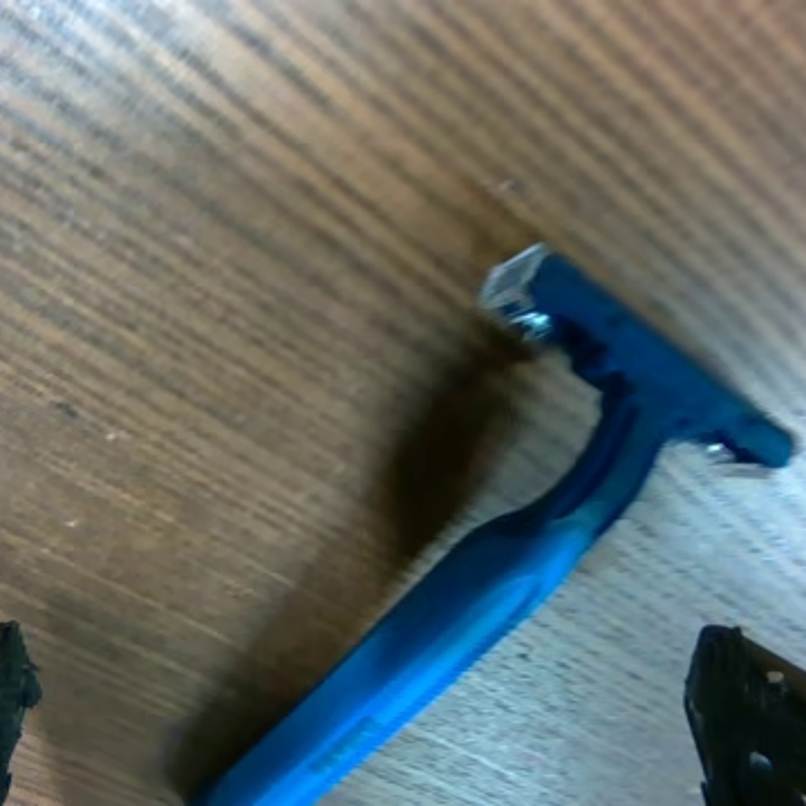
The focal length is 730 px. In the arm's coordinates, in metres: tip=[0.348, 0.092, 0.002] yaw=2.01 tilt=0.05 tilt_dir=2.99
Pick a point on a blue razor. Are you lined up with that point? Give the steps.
Blue razor: pixel (666, 401)
Where the gripper would land: (354, 646)
Error right in the picture ≈ 0.035 m
Error up in the picture ≈ 0.037 m
Picture right, in the arm's axes = (cos(yaw), sin(yaw)) = (cos(2.01), sin(2.01)) = (-0.425, 0.905)
Picture up, in the arm's axes = (-sin(yaw), cos(yaw)) = (-0.905, -0.425)
Move = error right × picture right + error up × picture up = 0.035 × (-0.425, 0.905) + 0.037 × (-0.905, -0.425) = (-0.048, 0.016) m
New position = tip + move = (0.348, 0.092) + (-0.048, 0.016) = (0.300, 0.108) m
Distance to move = √((-0.048)² + 0.016²) = 0.051 m
Lined up (within 0.02 m)? 0.051 ≥ 0.02, so no
